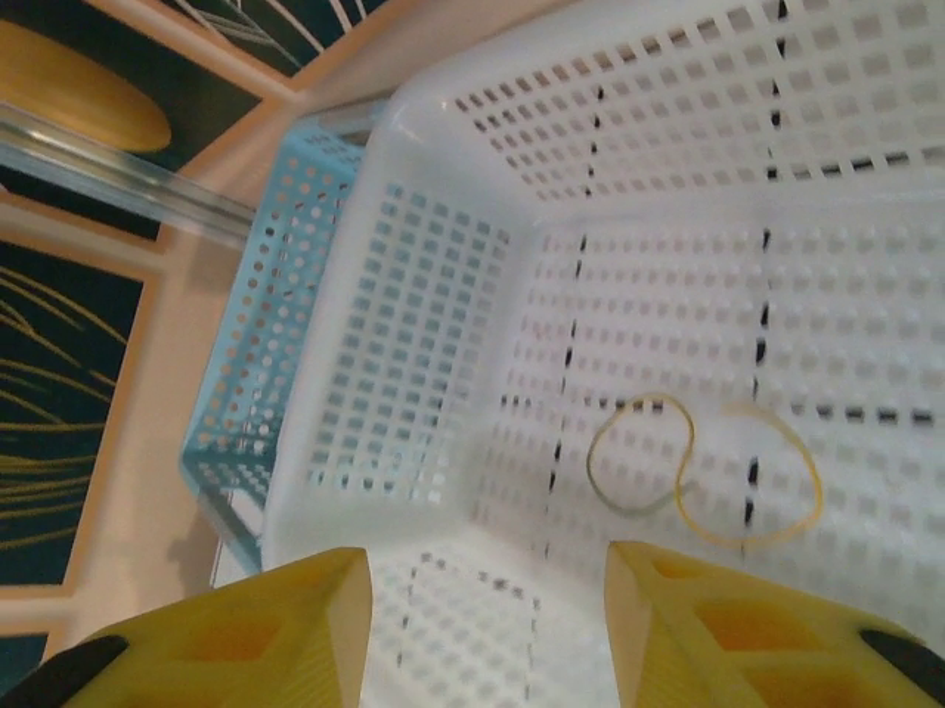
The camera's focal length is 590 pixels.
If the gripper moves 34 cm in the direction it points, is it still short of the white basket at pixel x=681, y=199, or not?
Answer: No.
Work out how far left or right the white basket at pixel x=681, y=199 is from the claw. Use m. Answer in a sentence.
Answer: Lining my fingers up with the white basket at pixel x=681, y=199 takes a sideways move of 0.096 m right.
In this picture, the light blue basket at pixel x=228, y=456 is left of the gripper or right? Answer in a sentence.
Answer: In this image, the light blue basket at pixel x=228, y=456 sits on the gripper's left.
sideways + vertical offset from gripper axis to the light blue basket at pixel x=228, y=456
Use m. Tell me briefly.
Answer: Move the gripper 0.206 m left and 0.215 m down.
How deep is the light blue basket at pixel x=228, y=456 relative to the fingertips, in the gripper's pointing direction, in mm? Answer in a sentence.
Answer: Projected onto the approach axis, the distance from the fingertips to the light blue basket at pixel x=228, y=456 comes to 328 mm.
